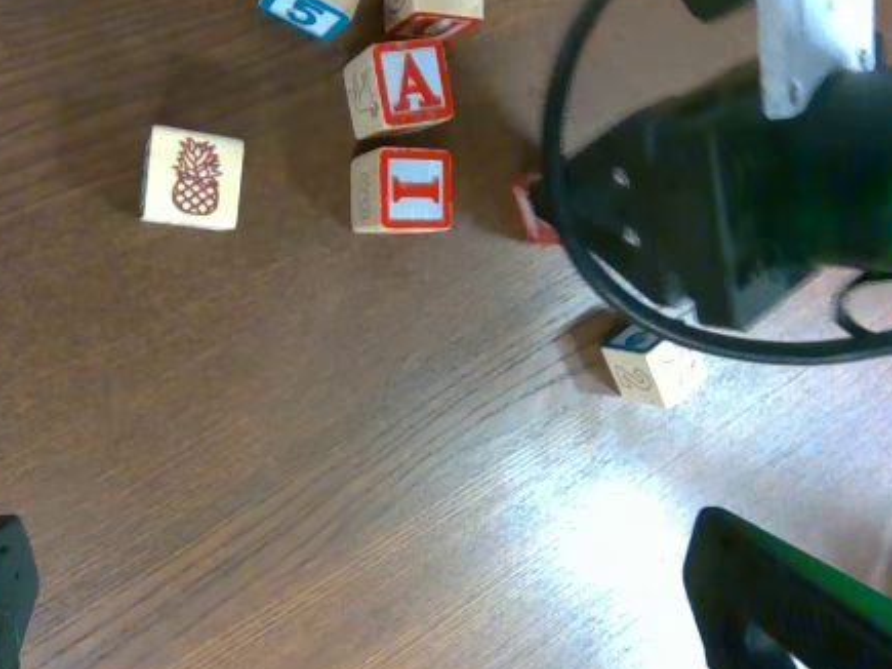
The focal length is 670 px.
[request] If the gripper moves 66 mm in the direction it points, is it still short of the cube @ column 191, row 159, or not?
[reply] yep
[request] lateral offset of the cube @ column 191, row 159 from the gripper fingers in millimeters?
[reply] left 57 mm
[request] Along the gripper frame's vertical axis, how far is the cube @ column 191, row 159 from where the gripper points in millimeters?
[reply] up 21 mm
